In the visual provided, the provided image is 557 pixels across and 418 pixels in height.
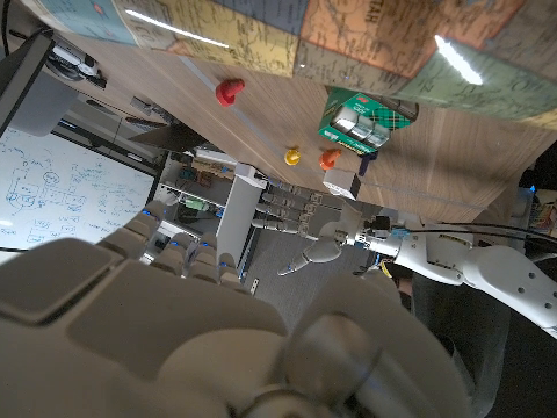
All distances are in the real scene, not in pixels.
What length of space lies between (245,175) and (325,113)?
63.1 centimetres

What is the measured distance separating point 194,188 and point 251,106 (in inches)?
81.36

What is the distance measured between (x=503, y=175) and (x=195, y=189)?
2270 mm

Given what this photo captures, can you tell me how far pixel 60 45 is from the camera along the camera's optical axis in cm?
61.5

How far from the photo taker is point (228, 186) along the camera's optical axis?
7.382 ft

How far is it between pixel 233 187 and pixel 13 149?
54.89 inches

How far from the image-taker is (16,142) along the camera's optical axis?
1413 millimetres

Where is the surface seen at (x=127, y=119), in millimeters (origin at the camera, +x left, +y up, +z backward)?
(760, 415, -1221)

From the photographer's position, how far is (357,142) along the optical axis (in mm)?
342

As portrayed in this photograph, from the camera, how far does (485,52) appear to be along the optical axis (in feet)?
0.39

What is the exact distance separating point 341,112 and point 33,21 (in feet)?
2.57

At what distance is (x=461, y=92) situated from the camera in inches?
5.45

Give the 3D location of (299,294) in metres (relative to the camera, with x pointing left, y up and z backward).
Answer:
(-0.163, -0.650, -2.125)

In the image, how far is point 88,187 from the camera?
70.06 inches

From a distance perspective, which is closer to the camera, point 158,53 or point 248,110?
point 158,53

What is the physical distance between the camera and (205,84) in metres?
0.46

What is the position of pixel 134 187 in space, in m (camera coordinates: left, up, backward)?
(1.232, 0.168, -2.067)

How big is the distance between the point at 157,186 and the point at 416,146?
7.312 ft

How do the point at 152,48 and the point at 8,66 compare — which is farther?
the point at 8,66

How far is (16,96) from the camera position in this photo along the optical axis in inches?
16.92

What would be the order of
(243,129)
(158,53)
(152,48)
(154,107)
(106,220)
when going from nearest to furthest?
1. (152,48)
2. (158,53)
3. (243,129)
4. (154,107)
5. (106,220)

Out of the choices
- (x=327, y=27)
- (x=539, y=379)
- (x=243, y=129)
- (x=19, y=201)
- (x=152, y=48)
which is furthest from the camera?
(x=19, y=201)
